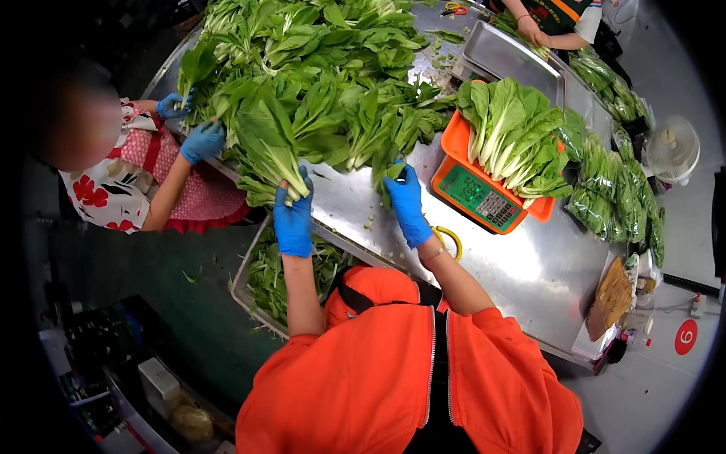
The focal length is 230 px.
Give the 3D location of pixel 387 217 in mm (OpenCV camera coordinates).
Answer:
(25, -22, 528)

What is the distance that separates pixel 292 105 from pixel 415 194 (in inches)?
13.29

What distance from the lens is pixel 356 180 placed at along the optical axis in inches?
20.46

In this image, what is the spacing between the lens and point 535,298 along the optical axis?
0.521m

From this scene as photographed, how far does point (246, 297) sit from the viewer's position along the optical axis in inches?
42.77

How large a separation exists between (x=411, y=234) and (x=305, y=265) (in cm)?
19.4

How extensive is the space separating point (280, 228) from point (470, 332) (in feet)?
1.055

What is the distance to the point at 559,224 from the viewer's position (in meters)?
0.531

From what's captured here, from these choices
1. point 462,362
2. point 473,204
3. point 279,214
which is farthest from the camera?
point 473,204

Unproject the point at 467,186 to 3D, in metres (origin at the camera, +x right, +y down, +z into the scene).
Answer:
(0.198, -0.087, 0.473)

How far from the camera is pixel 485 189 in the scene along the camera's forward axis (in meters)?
0.460

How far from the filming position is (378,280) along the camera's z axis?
41.4 cm

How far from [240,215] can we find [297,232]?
0.745 m

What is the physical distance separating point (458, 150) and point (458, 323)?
1.053 ft

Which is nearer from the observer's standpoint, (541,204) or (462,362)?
(462,362)

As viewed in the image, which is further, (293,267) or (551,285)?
(551,285)

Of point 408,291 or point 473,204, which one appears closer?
point 408,291

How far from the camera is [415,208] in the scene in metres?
0.412

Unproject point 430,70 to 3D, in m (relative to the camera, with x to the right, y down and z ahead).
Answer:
(0.157, -0.449, 0.547)

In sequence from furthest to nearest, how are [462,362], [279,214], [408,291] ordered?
[408,291]
[279,214]
[462,362]

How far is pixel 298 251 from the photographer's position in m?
0.384

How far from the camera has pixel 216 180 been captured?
2.202 feet

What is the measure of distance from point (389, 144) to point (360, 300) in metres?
0.316
